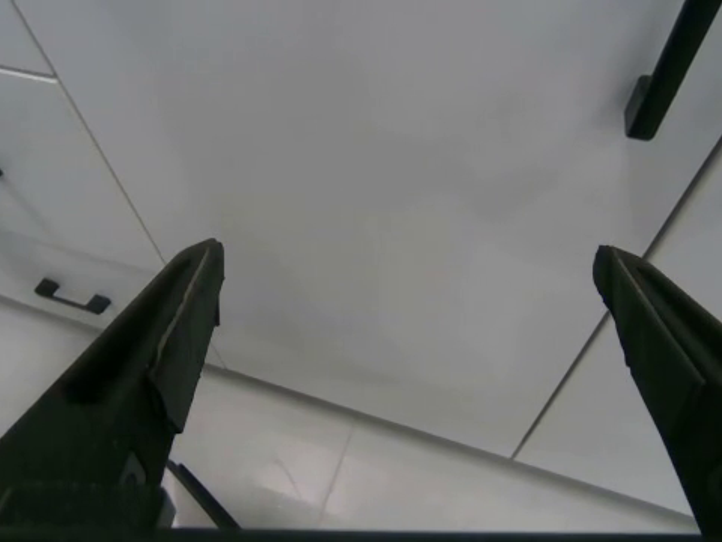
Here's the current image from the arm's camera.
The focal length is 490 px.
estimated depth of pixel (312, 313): 0.488 meters
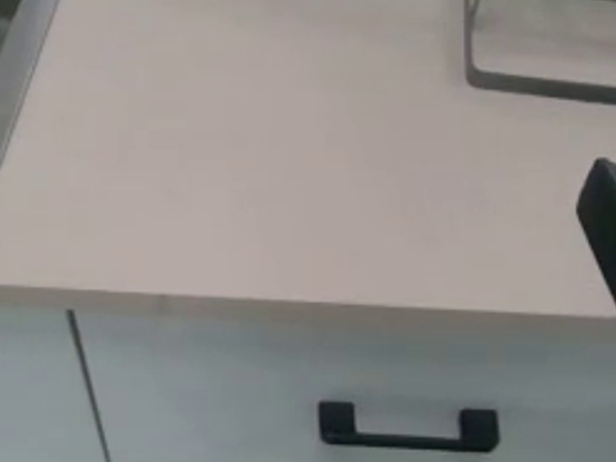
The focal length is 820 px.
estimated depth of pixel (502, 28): 0.508 meters
